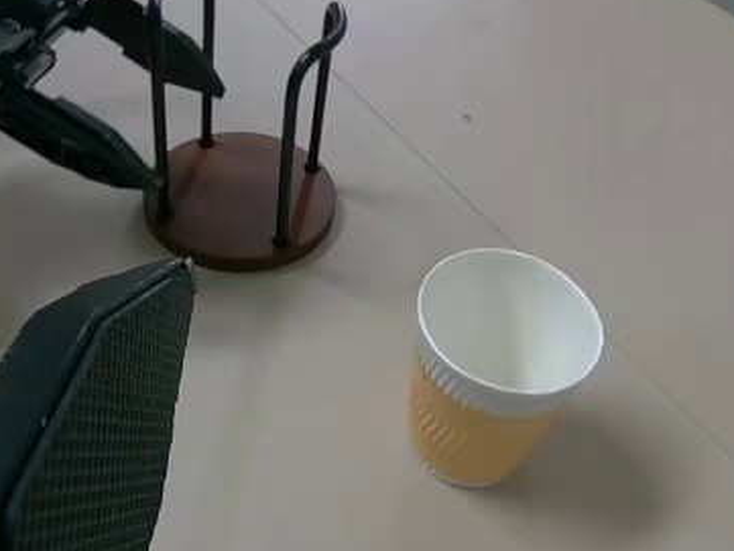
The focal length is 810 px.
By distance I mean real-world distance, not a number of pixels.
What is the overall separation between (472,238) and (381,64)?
0.175m

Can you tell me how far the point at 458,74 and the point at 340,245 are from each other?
0.201 metres

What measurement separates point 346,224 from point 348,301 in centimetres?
5.6

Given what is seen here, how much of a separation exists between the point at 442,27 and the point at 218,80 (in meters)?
0.255

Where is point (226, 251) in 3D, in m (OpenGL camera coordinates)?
(-0.070, 0.013, -0.406)

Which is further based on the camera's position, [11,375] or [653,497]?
[653,497]

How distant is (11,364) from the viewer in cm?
7.4

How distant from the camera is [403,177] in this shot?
0.474 meters

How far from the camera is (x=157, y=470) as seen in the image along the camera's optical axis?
90 millimetres

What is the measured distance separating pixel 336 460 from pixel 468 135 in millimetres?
252

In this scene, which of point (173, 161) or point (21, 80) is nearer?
point (21, 80)

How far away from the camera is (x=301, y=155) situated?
469 millimetres

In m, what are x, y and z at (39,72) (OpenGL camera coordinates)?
(-0.148, 0.092, -0.356)

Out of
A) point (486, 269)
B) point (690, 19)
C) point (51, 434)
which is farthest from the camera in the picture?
point (690, 19)

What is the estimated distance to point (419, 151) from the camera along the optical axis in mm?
493

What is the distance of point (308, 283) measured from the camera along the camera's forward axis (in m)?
0.408

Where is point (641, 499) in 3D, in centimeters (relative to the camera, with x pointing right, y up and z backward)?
(11.9, -9.6, -35.0)

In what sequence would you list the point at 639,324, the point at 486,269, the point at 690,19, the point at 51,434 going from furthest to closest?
the point at 690,19, the point at 639,324, the point at 486,269, the point at 51,434

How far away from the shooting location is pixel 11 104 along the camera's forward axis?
352 millimetres

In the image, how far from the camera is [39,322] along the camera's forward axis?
80 mm

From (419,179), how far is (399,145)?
0.111 ft

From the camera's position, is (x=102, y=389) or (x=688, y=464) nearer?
(x=102, y=389)

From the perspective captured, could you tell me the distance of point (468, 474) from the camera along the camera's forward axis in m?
0.335
